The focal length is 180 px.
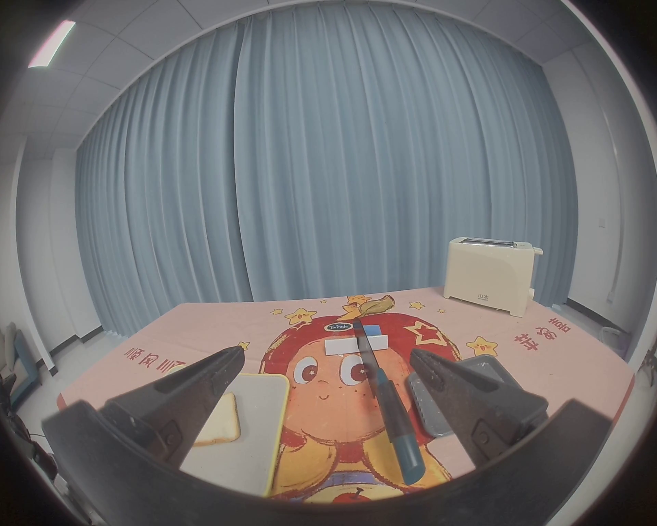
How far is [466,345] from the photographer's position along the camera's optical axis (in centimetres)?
26.1

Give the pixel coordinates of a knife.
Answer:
[386, 397]

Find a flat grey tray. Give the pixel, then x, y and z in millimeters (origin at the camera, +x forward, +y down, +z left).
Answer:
(427, 403), at (172, 179, -126)

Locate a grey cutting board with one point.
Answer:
[257, 425]

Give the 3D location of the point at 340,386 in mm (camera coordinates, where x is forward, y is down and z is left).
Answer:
(234, 186, -19)

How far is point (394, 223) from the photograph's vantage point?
3.132 feet

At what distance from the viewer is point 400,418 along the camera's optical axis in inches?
5.04

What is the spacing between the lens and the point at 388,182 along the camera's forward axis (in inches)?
35.36

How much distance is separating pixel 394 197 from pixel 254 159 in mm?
840

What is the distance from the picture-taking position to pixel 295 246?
1051 millimetres

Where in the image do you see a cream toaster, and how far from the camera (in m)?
(490, 272), 0.331 m

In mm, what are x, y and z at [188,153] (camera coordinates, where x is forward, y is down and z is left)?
(878, -731, 936)

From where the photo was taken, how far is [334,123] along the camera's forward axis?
0.83 metres

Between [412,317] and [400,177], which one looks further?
[400,177]

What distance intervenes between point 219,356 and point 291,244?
0.98 meters

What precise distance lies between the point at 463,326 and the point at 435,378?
349 mm

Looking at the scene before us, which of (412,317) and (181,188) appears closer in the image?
(412,317)

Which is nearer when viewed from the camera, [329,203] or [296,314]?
[296,314]

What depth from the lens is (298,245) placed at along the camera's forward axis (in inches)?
41.55

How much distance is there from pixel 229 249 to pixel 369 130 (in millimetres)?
1060

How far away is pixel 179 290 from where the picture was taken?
1.11 metres
